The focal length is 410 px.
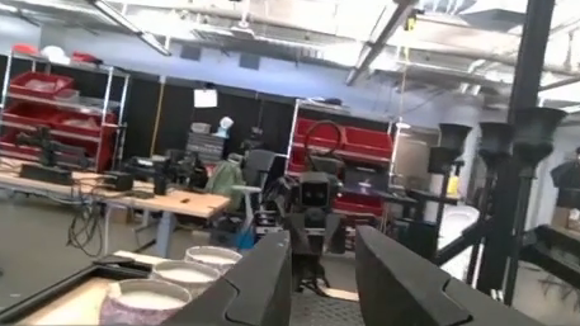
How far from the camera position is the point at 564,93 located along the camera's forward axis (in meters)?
4.55

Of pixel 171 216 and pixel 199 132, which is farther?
pixel 199 132

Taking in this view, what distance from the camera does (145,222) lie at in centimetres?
446.2

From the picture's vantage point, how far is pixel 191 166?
2394 millimetres

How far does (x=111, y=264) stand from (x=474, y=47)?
4564 mm

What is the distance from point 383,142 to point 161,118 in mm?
2689

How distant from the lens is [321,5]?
174.74 inches

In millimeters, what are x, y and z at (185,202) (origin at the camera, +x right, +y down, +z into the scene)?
(-584, 221, 2294)

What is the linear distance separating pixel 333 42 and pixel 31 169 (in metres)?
3.65

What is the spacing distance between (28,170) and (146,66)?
3323 millimetres

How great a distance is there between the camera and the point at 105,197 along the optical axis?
204.4 centimetres

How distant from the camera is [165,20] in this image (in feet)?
16.32

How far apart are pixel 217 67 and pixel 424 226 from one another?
3131 mm

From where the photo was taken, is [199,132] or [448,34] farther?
[199,132]

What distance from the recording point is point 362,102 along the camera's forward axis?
516.2 centimetres

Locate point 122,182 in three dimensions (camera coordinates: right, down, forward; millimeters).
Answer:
(-899, 103, 2188)

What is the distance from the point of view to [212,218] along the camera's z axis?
2.22 m

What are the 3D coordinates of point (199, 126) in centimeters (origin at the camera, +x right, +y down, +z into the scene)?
(-110.2, -44.6, 502.7)

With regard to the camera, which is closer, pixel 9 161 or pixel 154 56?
pixel 9 161

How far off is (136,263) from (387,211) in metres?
3.88

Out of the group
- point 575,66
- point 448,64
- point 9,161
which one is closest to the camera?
point 9,161

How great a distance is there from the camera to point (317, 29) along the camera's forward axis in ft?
14.64

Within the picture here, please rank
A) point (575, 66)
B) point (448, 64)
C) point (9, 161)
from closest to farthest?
point (9, 161) < point (575, 66) < point (448, 64)
